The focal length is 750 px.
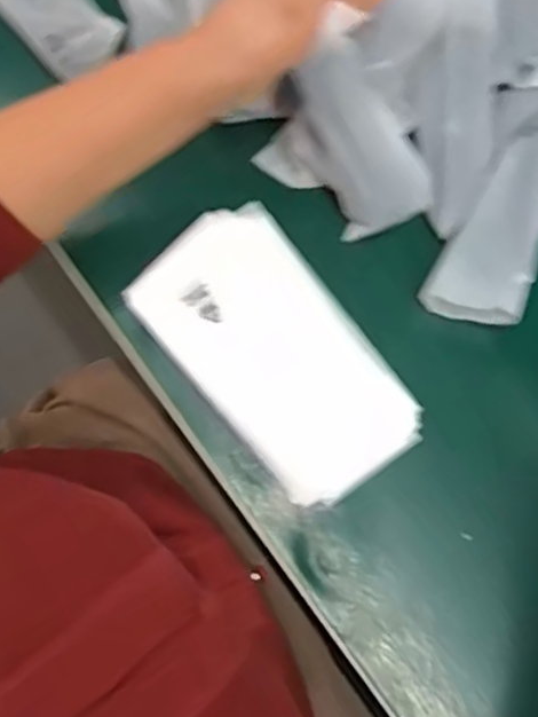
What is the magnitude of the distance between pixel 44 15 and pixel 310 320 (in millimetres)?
272

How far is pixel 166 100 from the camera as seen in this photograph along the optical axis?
379mm

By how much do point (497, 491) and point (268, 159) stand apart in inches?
10.44

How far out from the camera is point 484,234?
1.465 ft

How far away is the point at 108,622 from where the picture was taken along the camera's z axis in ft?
0.893

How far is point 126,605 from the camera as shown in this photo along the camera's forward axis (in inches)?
11.02

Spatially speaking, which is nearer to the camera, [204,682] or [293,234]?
[204,682]

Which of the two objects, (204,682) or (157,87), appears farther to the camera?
(157,87)

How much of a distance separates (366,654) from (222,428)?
150 millimetres

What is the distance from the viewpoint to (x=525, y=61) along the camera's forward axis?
1.487 ft

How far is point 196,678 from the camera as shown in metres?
0.281

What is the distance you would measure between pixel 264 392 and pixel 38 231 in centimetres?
15.7

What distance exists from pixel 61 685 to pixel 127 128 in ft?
0.867

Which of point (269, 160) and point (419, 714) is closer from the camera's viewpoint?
point (419, 714)

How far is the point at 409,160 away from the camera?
1.496 feet

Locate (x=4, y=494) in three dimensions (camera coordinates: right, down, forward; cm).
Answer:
(-10.8, 5.5, 30.5)

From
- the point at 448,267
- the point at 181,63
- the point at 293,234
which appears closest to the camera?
the point at 181,63

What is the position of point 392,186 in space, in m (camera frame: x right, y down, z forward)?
(0.076, -0.106, 0.457)

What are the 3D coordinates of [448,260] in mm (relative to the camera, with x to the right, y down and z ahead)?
(107, -59, 444)

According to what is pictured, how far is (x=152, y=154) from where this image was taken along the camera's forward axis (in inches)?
15.99

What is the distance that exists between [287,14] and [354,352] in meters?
0.194

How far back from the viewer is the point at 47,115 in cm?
37.9

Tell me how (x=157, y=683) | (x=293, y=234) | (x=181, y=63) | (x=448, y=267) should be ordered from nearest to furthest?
1. (x=157, y=683)
2. (x=181, y=63)
3. (x=448, y=267)
4. (x=293, y=234)
